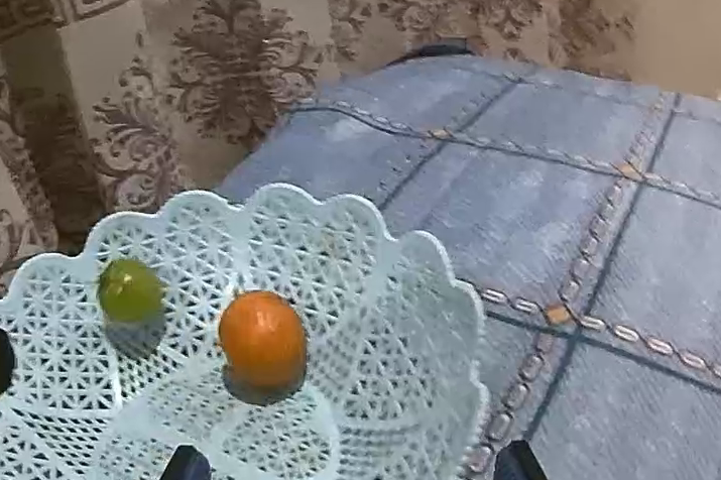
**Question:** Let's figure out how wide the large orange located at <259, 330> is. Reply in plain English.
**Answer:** It measures about 0.032 meters.

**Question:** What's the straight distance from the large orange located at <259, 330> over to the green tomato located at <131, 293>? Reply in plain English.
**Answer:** They're about 0.066 meters apart.

